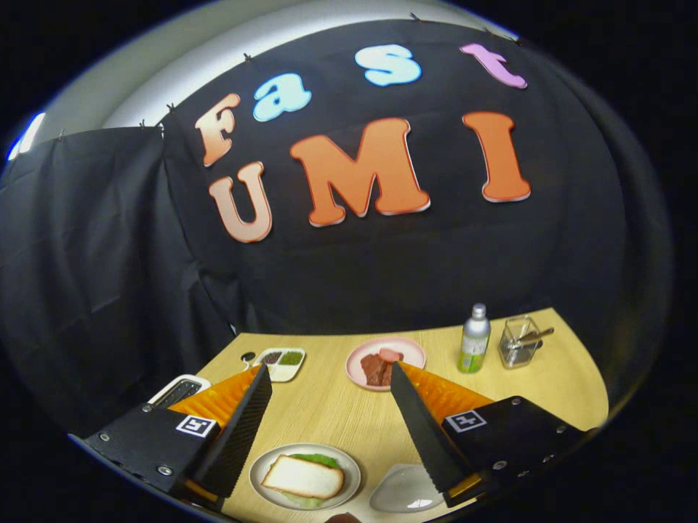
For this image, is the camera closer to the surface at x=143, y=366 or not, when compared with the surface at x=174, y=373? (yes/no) Yes.
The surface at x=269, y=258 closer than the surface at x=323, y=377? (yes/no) No.
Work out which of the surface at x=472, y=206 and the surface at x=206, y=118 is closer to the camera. The surface at x=472, y=206.
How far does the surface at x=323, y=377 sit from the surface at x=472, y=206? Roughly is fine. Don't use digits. Sixty-four centimetres.
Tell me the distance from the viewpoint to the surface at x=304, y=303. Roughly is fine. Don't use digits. Ninety centimetres.
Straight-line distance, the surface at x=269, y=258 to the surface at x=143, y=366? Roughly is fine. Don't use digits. Eighty-six centimetres.
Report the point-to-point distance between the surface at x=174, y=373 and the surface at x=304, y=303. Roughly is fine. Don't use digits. Eighty-two centimetres.
